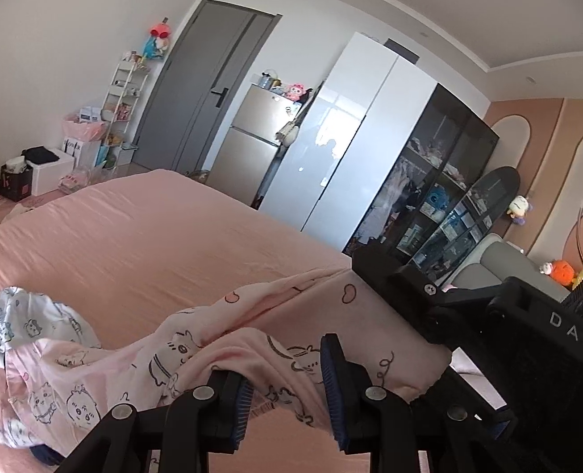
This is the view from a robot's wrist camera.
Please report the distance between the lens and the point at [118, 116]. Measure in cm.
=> 192 centimetres.
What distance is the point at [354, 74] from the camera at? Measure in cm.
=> 182 centimetres.
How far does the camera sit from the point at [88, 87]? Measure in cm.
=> 149 centimetres.
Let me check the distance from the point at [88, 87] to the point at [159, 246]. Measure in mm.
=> 1861 millimetres.
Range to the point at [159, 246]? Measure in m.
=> 0.73 metres.
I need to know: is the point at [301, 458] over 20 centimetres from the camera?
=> Yes.
